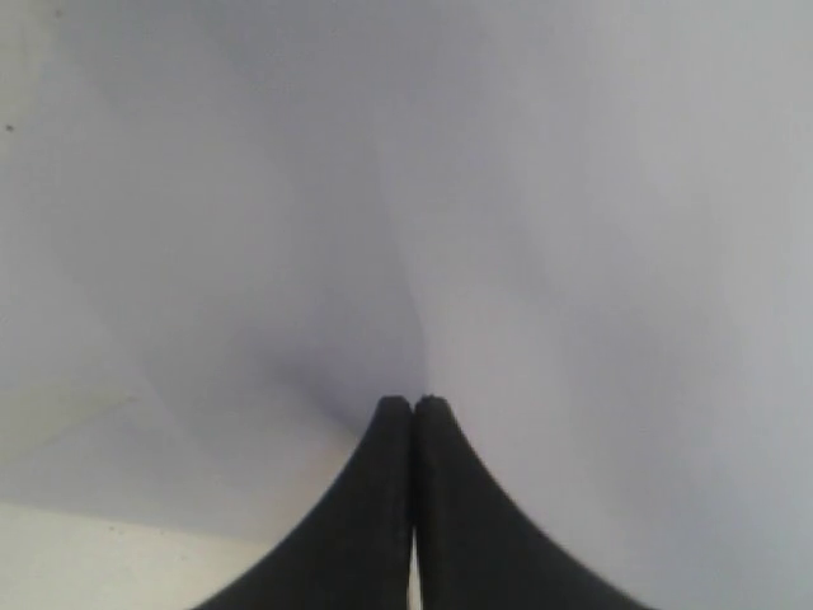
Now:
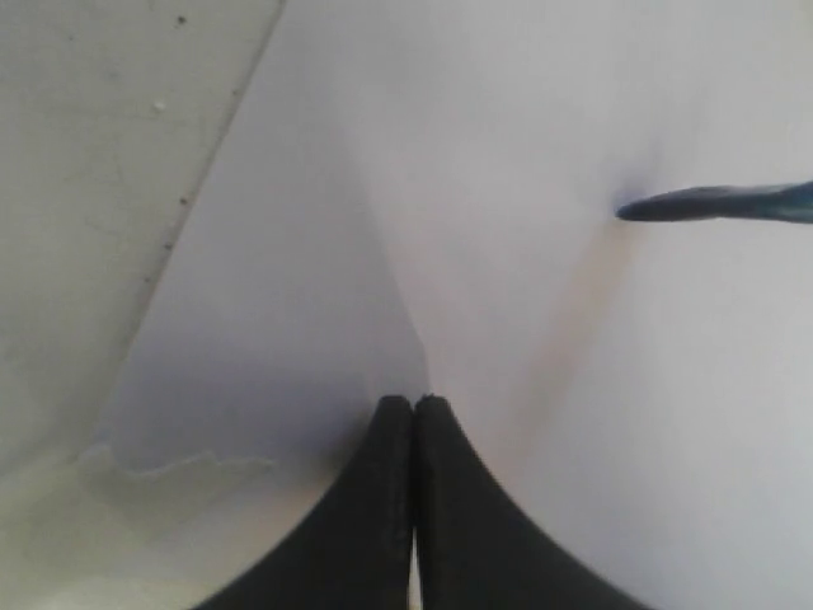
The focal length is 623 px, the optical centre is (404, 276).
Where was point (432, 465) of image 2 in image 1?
on the gripper
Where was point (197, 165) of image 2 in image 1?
[30, 91]
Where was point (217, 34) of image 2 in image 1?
out of view
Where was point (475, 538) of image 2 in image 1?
on the gripper
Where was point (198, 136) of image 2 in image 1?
[29, 61]
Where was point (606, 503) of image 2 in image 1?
[564, 470]
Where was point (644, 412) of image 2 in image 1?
[610, 373]
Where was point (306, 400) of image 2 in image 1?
[179, 339]
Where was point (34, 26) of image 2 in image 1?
out of view
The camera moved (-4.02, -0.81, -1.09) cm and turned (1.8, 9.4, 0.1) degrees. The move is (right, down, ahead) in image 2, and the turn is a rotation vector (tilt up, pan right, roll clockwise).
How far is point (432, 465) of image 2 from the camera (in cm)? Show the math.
Match in image 1: it moves with the camera, so can't triangulate
Depth by eye ≈ 9.0 cm
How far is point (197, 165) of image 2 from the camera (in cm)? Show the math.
Match in image 1: (30, 91)
Lens distortion: small
Without the rotation = (30, 91) rotated by (-1.8, -9.4, -0.1) degrees = (-121, 91)
Disparity in x = -121 − 197 = -318 px
Pixels from centre = -121 − 404 = -525 px
Depth = (focal length × move right − pixels from centre × move ahead) ÷ disparity = (623 × (-4.02) − (-525) × (-1.09)) ÷ (-318) = (-2504.46 − 572.25) ÷ (-318) = -3076.71 ÷ (-318) = 9.7 cm
